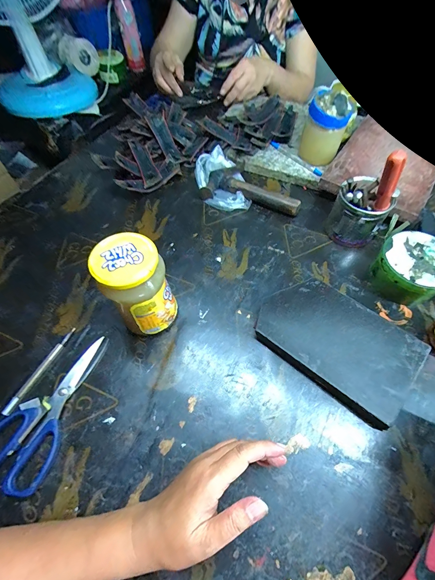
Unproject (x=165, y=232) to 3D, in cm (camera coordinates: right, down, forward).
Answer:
(-9.5, -10.3, 49.7)

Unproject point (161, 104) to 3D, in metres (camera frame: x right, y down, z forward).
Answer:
(-0.133, -0.435, 0.674)

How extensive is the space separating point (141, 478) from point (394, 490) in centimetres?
28.5

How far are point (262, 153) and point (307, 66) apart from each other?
458 mm

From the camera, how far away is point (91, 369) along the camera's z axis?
35.4 cm

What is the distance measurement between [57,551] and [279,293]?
0.363m

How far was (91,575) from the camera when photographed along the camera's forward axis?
8.21 inches

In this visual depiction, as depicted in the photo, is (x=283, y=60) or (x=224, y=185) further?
(x=283, y=60)

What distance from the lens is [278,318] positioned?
0.371 meters

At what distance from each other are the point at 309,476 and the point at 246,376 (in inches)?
5.26

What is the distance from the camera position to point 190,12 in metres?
0.816

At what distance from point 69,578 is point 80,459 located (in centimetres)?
10.7

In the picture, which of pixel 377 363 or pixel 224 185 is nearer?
pixel 377 363

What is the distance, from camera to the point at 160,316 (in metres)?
0.350

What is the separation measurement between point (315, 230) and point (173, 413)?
39.0 centimetres

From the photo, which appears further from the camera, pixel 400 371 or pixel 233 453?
pixel 400 371

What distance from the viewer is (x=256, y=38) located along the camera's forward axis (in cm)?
78.3

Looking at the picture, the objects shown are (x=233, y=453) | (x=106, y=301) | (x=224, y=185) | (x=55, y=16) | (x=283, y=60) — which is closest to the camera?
(x=233, y=453)

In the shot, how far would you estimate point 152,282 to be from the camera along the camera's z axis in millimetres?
299

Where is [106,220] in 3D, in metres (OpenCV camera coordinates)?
(-0.204, -0.125, 0.506)

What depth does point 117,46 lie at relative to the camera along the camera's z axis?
981 mm

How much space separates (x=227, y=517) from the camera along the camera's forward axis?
0.208 m

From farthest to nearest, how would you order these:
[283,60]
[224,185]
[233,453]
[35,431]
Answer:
[283,60] > [224,185] > [35,431] > [233,453]
